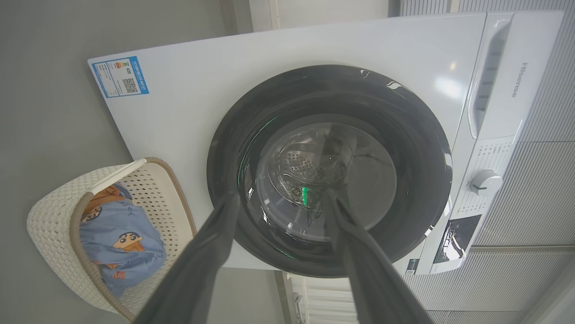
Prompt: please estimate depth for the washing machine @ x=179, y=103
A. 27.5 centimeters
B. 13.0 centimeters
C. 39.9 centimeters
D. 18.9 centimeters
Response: C

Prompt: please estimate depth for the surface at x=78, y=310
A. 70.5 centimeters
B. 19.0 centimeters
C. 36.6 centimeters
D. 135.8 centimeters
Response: C

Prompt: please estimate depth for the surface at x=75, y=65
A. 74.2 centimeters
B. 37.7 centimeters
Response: B

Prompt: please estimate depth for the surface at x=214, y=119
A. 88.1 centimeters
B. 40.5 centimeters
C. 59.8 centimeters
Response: B

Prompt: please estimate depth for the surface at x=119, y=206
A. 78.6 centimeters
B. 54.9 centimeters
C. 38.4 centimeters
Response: C

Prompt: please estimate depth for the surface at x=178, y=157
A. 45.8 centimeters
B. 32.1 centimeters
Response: A

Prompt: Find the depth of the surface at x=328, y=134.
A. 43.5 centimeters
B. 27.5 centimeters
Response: A

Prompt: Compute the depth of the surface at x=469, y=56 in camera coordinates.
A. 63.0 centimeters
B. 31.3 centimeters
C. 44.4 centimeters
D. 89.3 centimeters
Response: B

